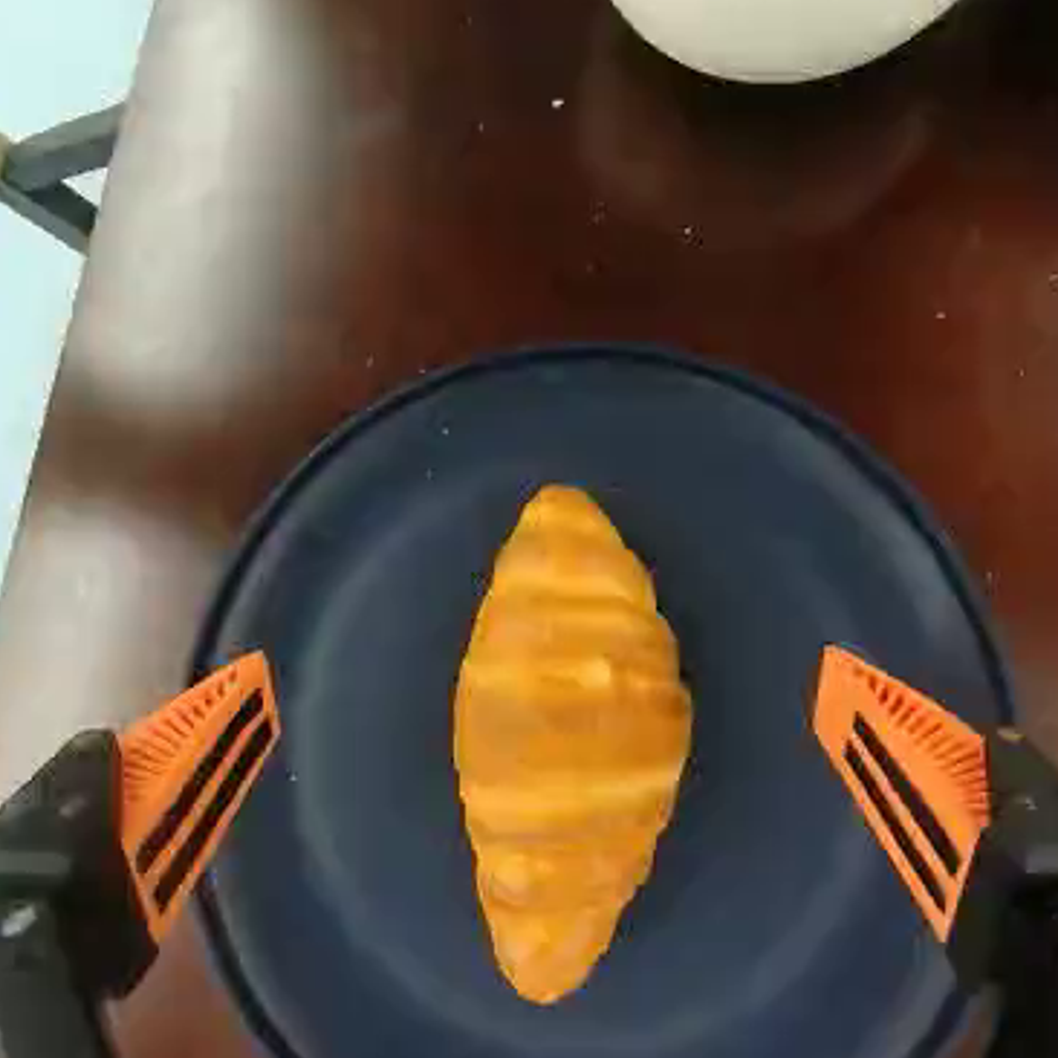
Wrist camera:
distance from the croissant to the dark blue plate = 10.7 centimetres.
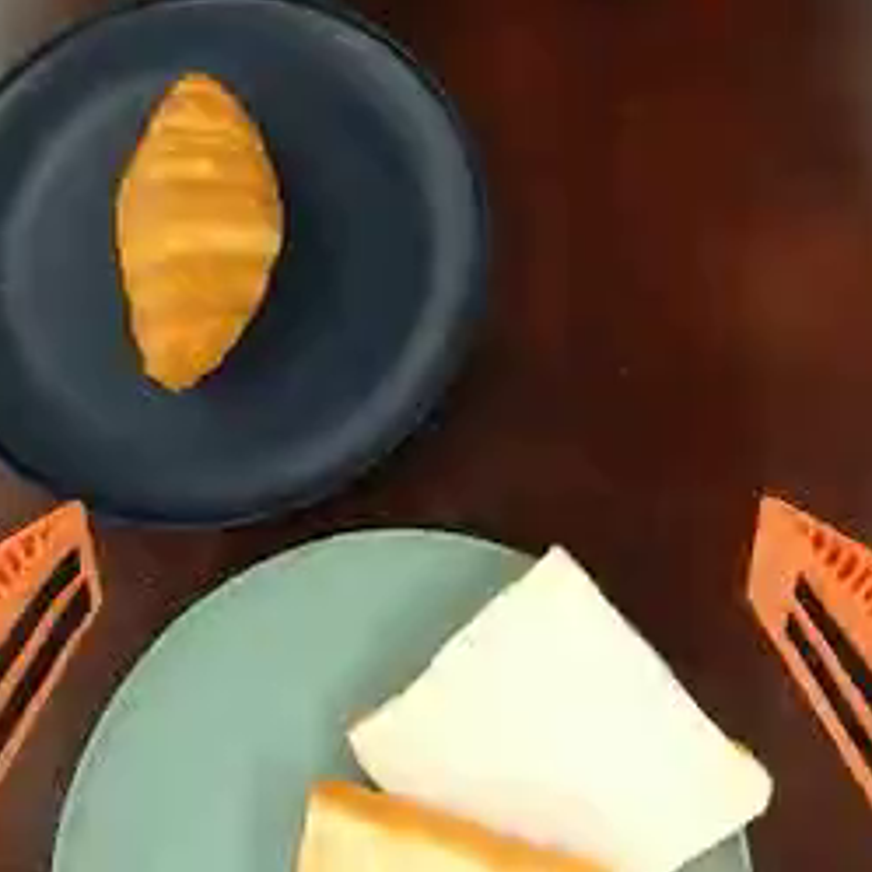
distance from the croissant to the dark plate = 8.4 centimetres.
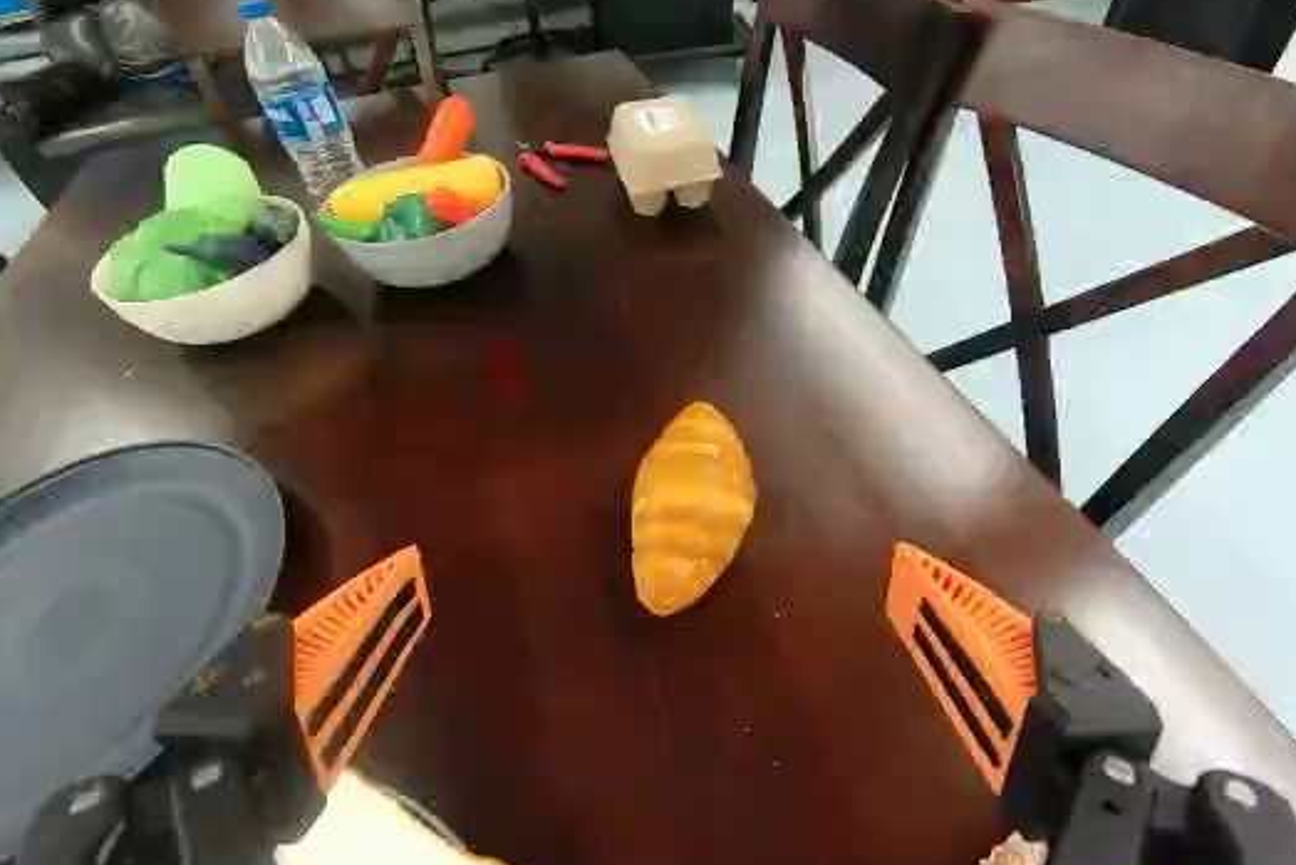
distance from the croissant to the empty dark plate = 35.7 centimetres.
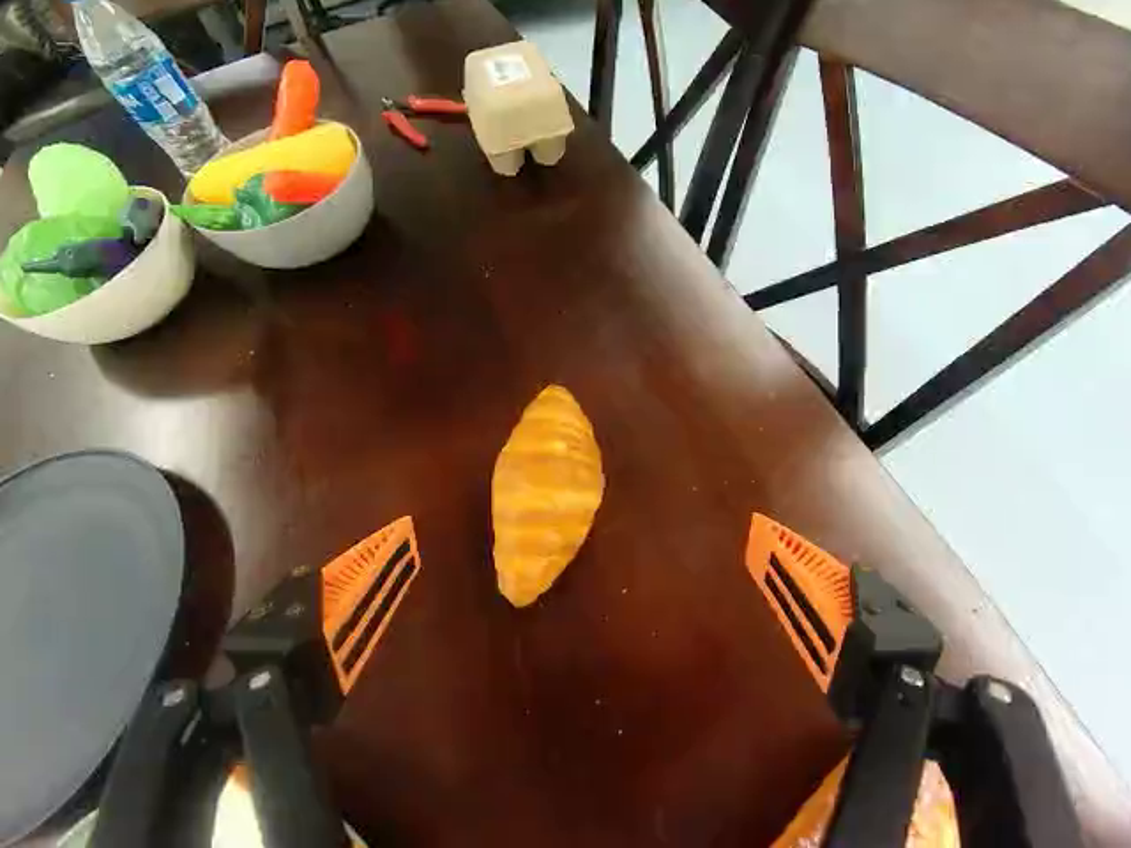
distance from the red-handled implement to the worktop = 36.4 centimetres.
